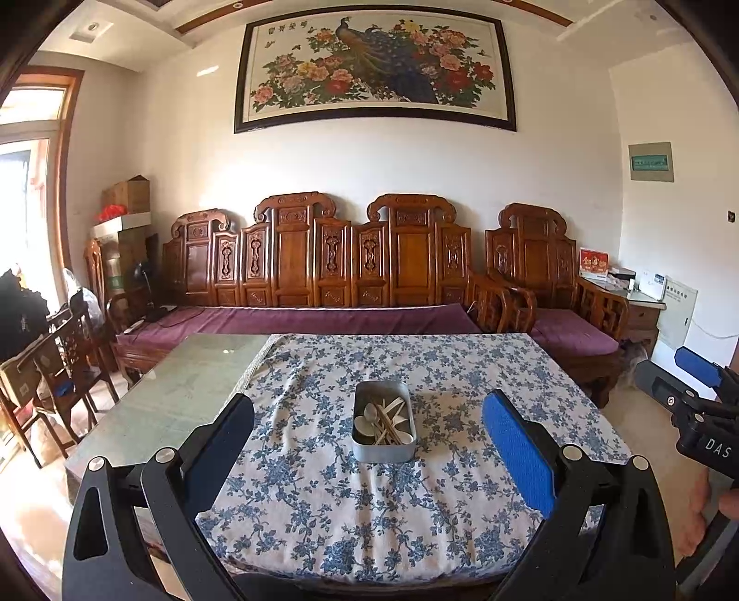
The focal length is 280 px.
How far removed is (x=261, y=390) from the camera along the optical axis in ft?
2.333

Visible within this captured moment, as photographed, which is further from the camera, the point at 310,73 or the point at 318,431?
the point at 310,73

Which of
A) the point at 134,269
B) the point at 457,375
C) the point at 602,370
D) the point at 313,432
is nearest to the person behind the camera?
the point at 313,432

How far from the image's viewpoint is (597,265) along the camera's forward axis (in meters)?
1.505

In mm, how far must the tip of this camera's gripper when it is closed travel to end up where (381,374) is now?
677

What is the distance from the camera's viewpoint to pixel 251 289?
1676 millimetres

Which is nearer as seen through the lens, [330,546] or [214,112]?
[330,546]

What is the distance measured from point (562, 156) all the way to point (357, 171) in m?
1.417

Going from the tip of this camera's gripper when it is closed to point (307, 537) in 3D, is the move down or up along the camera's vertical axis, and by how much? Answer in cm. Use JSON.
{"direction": "down", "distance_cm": 31.5}

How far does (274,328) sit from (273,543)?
3.687 feet

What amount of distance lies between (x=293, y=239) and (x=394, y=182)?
69.0 centimetres

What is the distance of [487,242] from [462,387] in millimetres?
1170

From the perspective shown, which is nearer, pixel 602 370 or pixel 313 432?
pixel 313 432

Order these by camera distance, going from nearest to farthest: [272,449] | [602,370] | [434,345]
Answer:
[272,449]
[434,345]
[602,370]

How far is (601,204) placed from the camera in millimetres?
1450

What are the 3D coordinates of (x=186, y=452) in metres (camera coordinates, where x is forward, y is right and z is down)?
(0.069, -0.058, 0.044)

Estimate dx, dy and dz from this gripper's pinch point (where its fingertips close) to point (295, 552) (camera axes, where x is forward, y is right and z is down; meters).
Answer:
(0.177, -0.112, 0.326)

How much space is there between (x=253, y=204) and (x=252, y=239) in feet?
0.761

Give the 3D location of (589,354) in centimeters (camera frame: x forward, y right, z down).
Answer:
(106.2, 106.3, 19.5)

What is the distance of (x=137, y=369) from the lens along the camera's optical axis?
1.237m

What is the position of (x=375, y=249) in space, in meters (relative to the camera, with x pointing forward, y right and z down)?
(1.618, 0.038, -0.376)

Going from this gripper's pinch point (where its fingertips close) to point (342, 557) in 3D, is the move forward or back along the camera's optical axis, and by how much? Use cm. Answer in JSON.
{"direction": "forward", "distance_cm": 17.5}

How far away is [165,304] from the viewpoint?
166.0cm

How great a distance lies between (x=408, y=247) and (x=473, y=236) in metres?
0.424

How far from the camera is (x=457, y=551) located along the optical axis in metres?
0.303

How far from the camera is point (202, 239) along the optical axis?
5.420ft

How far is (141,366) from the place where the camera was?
122.5cm
